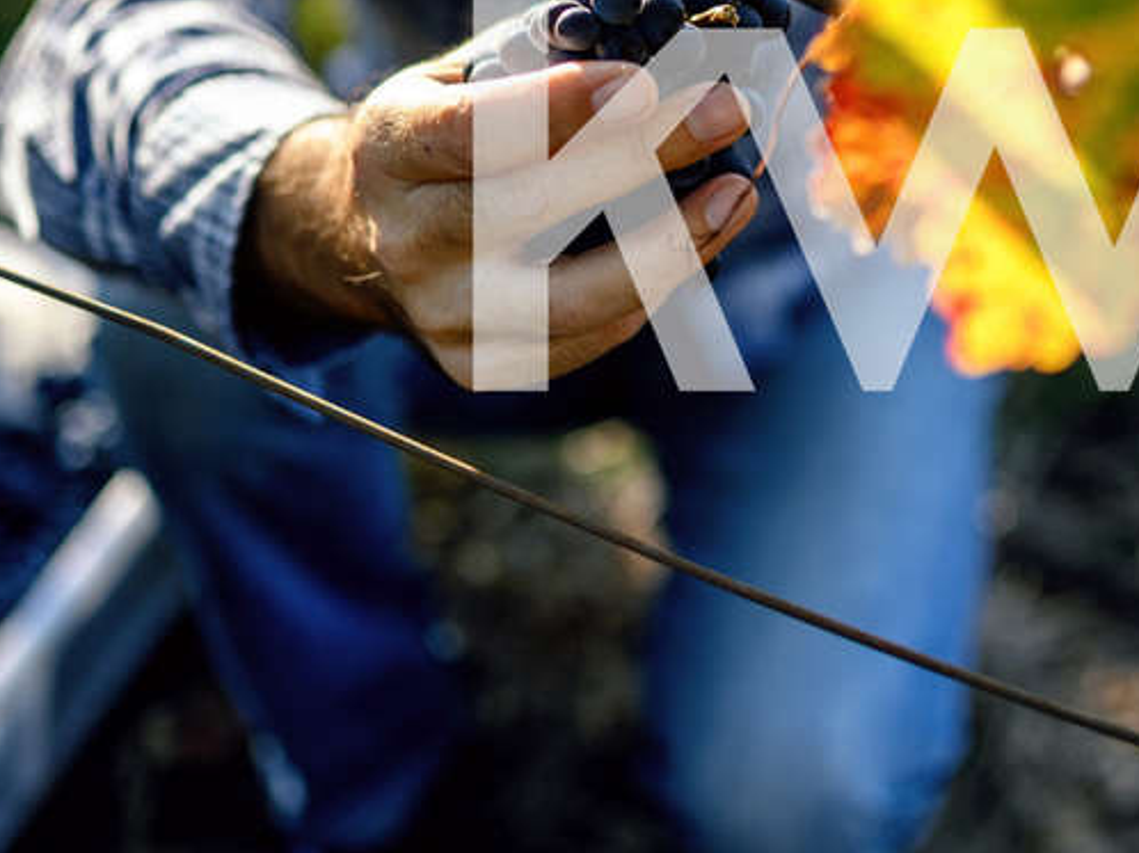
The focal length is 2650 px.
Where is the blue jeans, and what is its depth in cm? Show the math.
Location: (717, 659)
Opposite edges: (172, 538), (970, 627)
Size in pixels = sqrt((970 - 172)^2 + (627 - 538)^2) = 803 px
Physical size ≈ 48.7 cm
Depth = focal length * physical size / size in pixels = 2650 * 48.7 / 803 = 160.7 cm
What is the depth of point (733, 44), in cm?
93.3
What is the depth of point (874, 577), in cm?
159.8
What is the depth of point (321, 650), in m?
1.56
